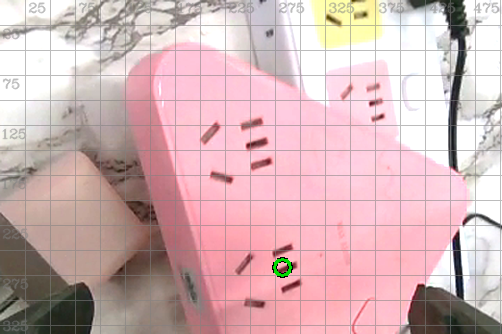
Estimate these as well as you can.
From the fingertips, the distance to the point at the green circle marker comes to 3.0 cm.
